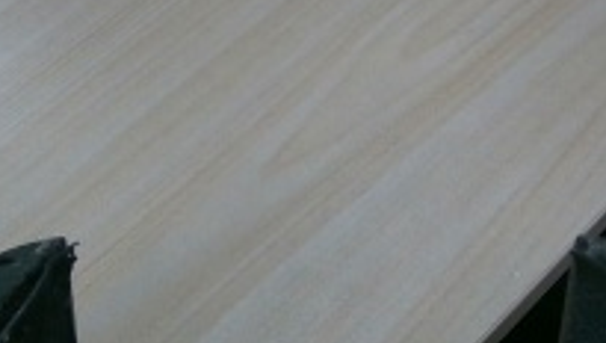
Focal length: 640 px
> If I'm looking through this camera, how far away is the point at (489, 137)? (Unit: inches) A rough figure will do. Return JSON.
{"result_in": 6}
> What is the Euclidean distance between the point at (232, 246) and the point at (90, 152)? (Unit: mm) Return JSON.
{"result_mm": 54}
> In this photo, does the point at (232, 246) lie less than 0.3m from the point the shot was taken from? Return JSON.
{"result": true}
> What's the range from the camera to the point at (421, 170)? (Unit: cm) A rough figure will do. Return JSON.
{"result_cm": 16}
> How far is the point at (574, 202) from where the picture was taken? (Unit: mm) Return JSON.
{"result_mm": 150}
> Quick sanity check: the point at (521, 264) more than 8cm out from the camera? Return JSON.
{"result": true}
